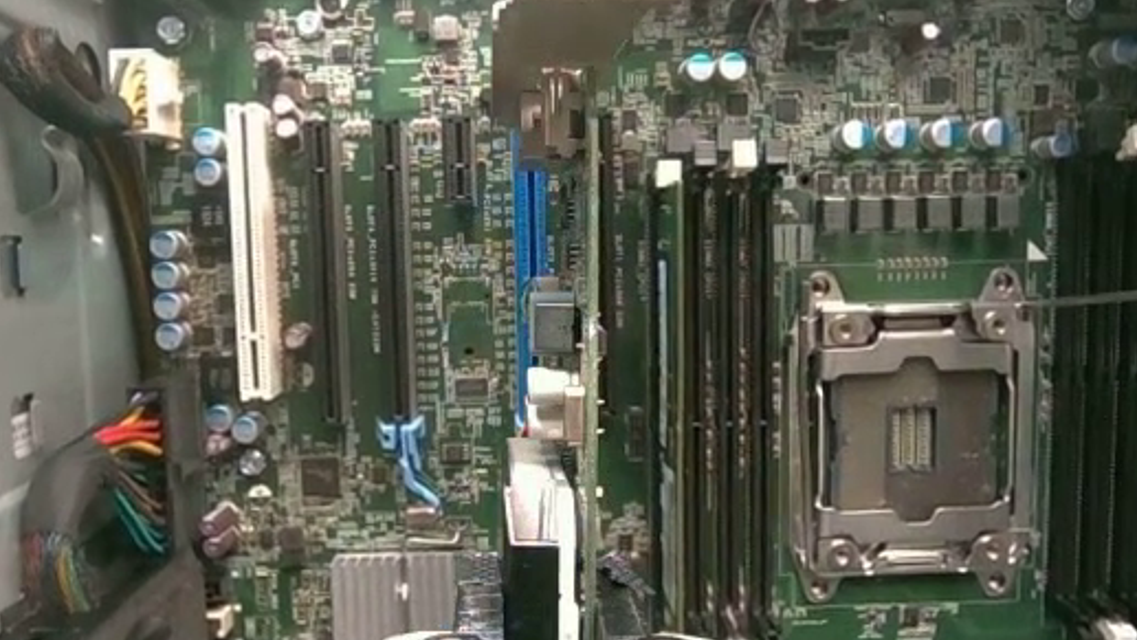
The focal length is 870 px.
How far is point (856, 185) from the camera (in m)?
0.259
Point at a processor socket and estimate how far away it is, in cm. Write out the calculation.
Pixel: (913, 396)
Edge pixels: (911, 304), (917, 572)
Span in pixels = sqrt((917 - 911)**2 + (572 - 304)**2) = 268 px
Real span ~ 8.3 cm
Depth = focal length * real span / span in pixels = 870 * 8.3 / 268 = 26.9 cm
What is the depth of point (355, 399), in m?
0.265
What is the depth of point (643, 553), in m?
0.269
